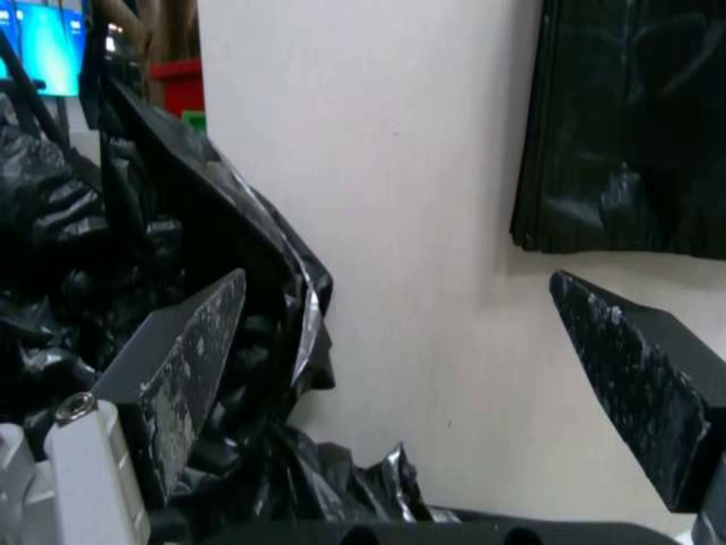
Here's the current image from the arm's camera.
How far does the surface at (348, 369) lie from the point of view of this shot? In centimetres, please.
58.2 centimetres

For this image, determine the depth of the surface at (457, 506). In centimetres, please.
59.7 centimetres

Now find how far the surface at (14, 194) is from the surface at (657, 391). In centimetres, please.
69.4 centimetres

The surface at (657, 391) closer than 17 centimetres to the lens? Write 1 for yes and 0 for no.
1

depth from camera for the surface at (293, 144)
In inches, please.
20.6 inches

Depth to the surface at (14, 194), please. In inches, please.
19.6 inches

